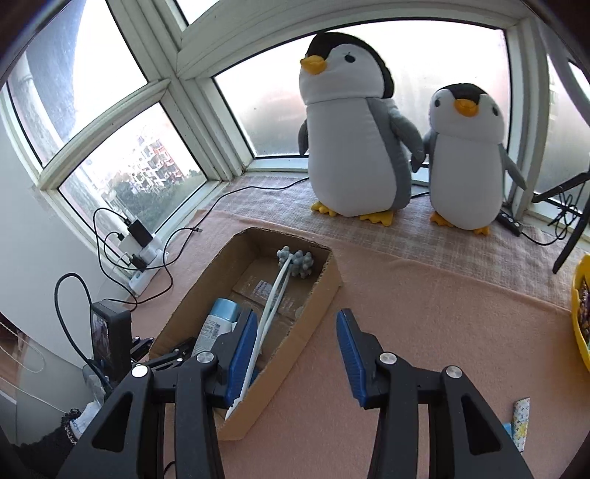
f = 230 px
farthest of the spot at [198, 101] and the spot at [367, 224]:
the spot at [198, 101]
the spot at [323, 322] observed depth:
277 mm
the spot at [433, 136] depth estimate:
231 mm
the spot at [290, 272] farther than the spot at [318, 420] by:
118 mm
